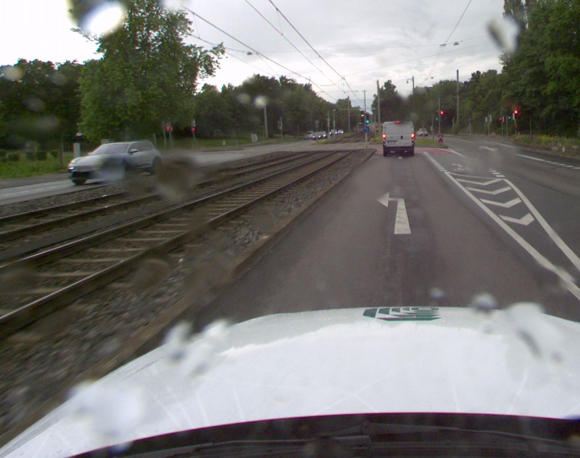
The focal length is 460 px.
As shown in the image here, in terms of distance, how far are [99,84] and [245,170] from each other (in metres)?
20.8

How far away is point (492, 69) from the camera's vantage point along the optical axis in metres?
67.1

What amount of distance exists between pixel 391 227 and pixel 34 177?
25391 mm

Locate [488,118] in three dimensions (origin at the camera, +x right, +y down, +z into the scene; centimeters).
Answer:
(2373, -1258, 5094)

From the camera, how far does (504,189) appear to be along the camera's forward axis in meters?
11.1

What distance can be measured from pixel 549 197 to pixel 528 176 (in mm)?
4813

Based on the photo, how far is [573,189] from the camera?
10403mm

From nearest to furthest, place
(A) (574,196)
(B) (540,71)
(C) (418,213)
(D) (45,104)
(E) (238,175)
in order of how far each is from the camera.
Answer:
(C) (418,213), (A) (574,196), (E) (238,175), (B) (540,71), (D) (45,104)

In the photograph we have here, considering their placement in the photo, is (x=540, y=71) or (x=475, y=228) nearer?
(x=475, y=228)

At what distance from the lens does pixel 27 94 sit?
76353 mm

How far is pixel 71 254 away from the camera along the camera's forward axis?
27.0ft

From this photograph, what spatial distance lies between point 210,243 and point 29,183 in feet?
66.9

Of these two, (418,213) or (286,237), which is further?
(418,213)

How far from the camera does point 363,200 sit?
35.0ft

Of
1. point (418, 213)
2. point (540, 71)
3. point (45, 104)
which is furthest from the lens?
point (45, 104)

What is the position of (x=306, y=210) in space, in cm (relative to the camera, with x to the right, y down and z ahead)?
(37, -36, 918)

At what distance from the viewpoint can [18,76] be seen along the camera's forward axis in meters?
77.8

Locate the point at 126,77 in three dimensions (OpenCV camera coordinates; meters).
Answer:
(-12.57, -11.96, 38.72)

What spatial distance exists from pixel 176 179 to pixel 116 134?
23.5 meters

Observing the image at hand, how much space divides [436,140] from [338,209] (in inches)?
1543

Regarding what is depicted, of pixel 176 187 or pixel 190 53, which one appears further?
pixel 190 53

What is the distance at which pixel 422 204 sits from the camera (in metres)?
9.43

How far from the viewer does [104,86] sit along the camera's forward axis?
133ft
